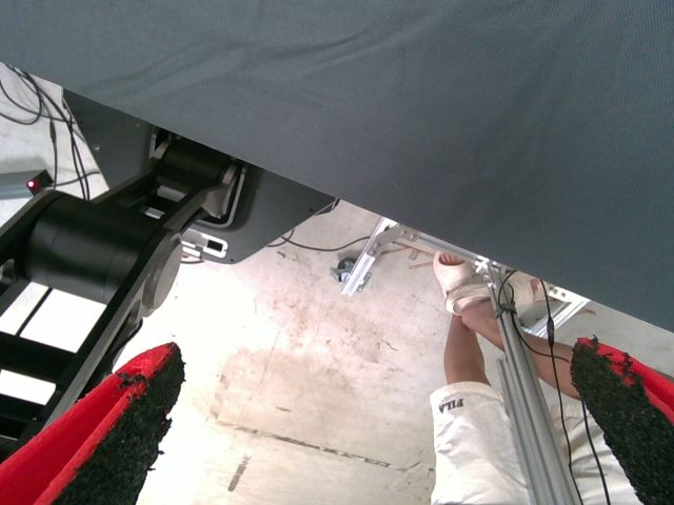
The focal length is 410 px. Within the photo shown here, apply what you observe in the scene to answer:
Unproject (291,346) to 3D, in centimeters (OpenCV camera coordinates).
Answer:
(-22.5, 43.1, 175.6)

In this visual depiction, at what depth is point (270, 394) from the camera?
1.946 m

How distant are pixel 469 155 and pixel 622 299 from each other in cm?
16.8

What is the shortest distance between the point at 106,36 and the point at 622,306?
37.8cm

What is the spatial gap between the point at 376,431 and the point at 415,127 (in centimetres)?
213.5

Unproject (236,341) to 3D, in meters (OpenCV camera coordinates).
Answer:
(-0.461, 0.406, 1.746)

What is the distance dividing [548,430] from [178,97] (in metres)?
0.866

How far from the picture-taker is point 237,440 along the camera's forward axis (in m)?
2.191

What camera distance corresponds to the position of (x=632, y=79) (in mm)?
211

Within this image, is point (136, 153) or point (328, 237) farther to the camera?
point (328, 237)

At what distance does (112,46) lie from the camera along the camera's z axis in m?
0.217

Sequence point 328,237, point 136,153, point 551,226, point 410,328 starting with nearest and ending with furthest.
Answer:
1. point 551,226
2. point 136,153
3. point 328,237
4. point 410,328

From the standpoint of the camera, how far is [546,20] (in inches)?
7.82

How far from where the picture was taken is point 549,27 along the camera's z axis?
20.0cm

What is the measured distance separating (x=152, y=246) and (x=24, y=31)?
329 millimetres

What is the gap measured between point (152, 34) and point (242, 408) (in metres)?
2.075

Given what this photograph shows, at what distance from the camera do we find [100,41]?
0.216 m

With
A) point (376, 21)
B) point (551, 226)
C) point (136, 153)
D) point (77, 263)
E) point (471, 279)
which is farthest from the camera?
point (471, 279)

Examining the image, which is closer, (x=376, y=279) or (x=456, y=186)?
(x=456, y=186)

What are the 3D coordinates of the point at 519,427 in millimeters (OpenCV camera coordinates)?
(364, 372, 826)

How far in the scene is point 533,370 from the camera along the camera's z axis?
2.913ft

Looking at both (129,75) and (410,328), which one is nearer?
(129,75)

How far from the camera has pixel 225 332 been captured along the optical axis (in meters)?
1.717
